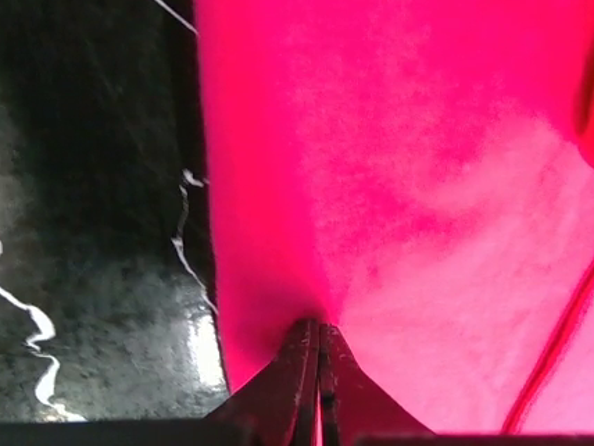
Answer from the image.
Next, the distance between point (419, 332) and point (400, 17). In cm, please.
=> Roughly 9.8 cm in a straight line.
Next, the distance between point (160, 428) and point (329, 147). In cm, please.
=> Roughly 8.9 cm in a straight line.
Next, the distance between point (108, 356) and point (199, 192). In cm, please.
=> Roughly 4.8 cm in a straight line.
